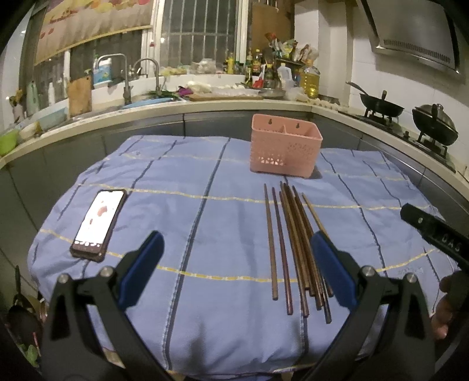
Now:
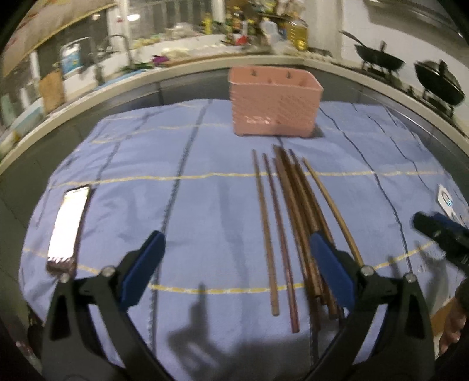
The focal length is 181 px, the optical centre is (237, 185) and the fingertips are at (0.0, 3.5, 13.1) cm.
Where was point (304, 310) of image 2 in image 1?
[296, 298]
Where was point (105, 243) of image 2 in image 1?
[136, 237]
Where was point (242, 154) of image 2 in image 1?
[255, 186]
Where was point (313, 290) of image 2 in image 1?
[303, 284]
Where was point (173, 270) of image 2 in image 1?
[198, 260]
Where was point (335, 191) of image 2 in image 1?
[325, 218]
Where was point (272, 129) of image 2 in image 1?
[280, 169]
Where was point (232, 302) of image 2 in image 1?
[243, 286]
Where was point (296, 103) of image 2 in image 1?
[301, 150]
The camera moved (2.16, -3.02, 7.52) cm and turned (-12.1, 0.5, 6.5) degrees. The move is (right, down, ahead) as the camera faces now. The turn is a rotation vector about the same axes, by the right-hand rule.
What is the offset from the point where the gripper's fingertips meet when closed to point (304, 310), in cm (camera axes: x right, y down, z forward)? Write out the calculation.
Same point in image 1: (296, 298)
Lens distortion: too large to triangulate
Depth by eye ≈ 13.6 cm
Right of the camera ≈ 6.5 cm
Down from the camera ≈ 12.1 cm
Offset = (right, down, depth) - fingertips = (6.5, 12.1, 13.6) - (0.0, 3.5, 13.1) = (6.5, 8.6, 0.5) cm
If I closed now, would that point be between the fingertips? no
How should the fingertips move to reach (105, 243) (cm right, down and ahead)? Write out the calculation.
Same point in image 1: (136, 237)
Lens distortion: too large to triangulate
Depth by eye ≈ 17.7 cm
Right of the camera ≈ -16.9 cm
Down from the camera ≈ 7.4 cm
Offset = (right, down, depth) - fingertips = (-16.9, 7.4, 17.7) - (0.0, 3.5, 13.1) = (-16.9, 3.9, 4.6) cm
If I closed now, would that point be between the fingertips? no
